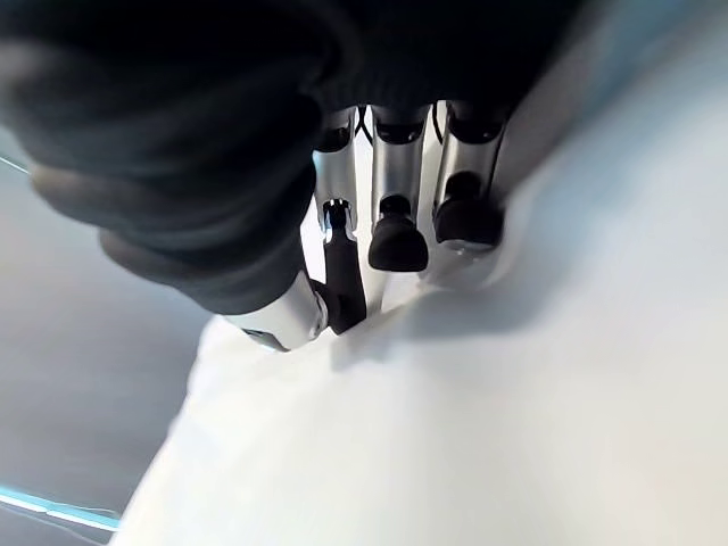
- Could you tell me how far apart pixel <344, 344> and pixel <429, 204> really are? Reply in plain English.
- Approximately 0.073 m.
- Could you tell me how far apart pixel <553, 170> and pixel <336, 226> really are? Reply in plain English.
- Approximately 0.069 m.
- Could you tell me how far apart pixel <611, 430> and pixel <531, 391> really are? Reply in plain English.
- Approximately 0.018 m.
- Depth to pixel <344, 344>, please. Reply in plain English.
- Its depth is about 0.153 m.
